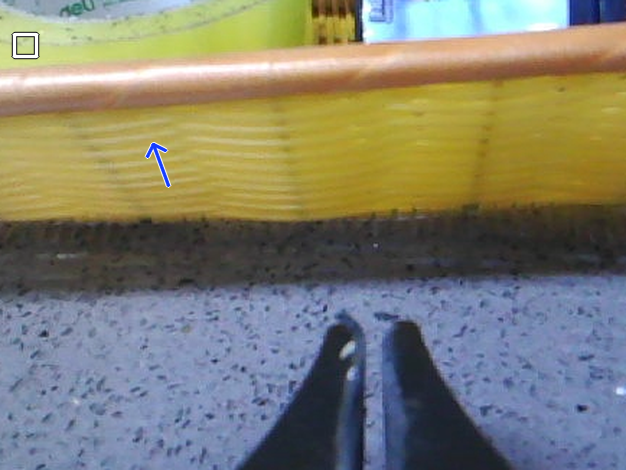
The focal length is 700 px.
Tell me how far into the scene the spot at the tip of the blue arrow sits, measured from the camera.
160 millimetres.
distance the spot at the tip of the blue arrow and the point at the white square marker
53 millimetres.
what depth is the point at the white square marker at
184 millimetres.
